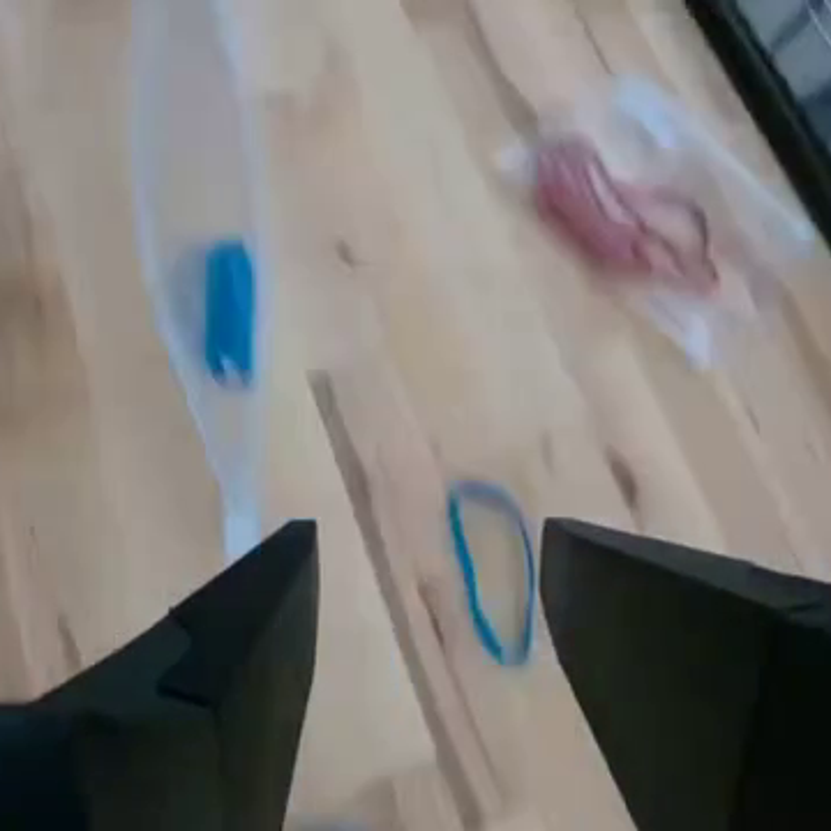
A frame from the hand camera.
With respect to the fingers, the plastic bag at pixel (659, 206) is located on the right.
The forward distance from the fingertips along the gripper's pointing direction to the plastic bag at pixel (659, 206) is 35.5 centimeters.
